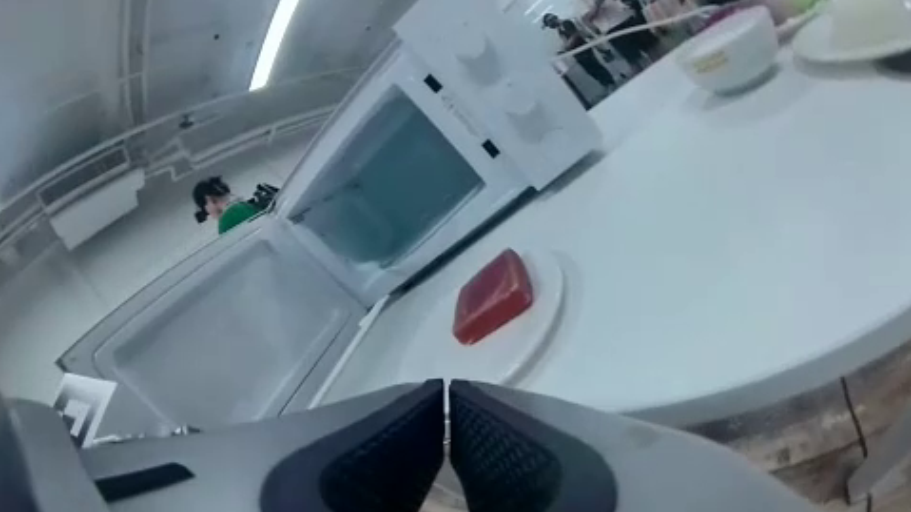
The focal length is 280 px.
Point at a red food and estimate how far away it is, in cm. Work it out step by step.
Location: (495, 294)
Edges: (454, 326), (525, 272)
Apparent span = sqrt((525 - 454)^2 + (326 - 272)^2) = 89 px
True span ≈ 6.1 cm
Depth = focal length * true span / apparent span = 280 * 6.1 / 89 = 19.2 cm
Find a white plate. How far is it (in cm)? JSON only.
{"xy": [508, 351], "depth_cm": 15.9}
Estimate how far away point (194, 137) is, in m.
2.59
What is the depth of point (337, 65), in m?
4.29
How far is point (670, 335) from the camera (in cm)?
9.4
